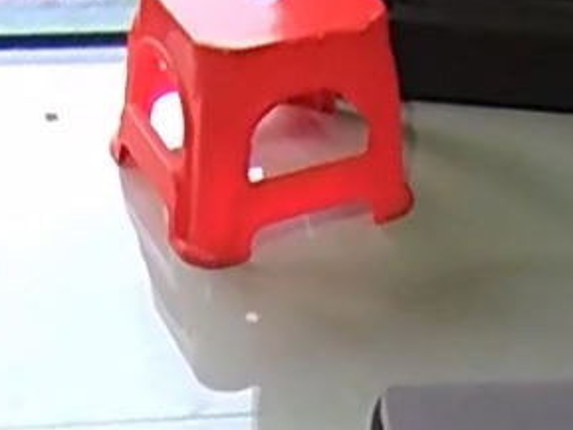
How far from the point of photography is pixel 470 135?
5.575 feet

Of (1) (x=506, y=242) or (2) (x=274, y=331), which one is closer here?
(2) (x=274, y=331)

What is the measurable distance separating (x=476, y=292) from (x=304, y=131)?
39.4 cm

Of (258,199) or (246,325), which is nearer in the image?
(258,199)

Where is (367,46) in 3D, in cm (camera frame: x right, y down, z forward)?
(9.3, -19.3, 137.5)

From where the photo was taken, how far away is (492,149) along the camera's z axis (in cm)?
172.2

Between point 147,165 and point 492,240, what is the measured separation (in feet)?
1.78

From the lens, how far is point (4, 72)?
5.969ft

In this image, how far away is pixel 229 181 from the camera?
1.42 m

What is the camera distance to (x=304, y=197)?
144.0 cm

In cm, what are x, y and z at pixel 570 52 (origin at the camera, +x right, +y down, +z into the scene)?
(38.1, -21.8, 161.0)

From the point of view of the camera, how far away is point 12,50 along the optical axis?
183.3 cm

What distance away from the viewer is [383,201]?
148.3cm

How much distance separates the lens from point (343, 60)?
4.484 feet

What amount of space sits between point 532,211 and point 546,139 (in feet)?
0.39

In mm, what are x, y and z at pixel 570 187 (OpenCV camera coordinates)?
(416, -40, 1750)

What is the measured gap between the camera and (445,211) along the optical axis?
1.78 meters

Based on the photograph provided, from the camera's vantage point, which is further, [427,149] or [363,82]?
[427,149]

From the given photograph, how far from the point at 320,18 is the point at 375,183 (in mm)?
221

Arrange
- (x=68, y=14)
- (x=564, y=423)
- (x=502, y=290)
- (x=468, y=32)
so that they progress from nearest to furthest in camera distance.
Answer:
(x=564, y=423) → (x=502, y=290) → (x=468, y=32) → (x=68, y=14)

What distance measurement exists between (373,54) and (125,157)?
0.42 m

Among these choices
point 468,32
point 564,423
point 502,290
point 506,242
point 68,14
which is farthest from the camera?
point 68,14

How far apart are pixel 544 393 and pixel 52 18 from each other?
1.61 metres
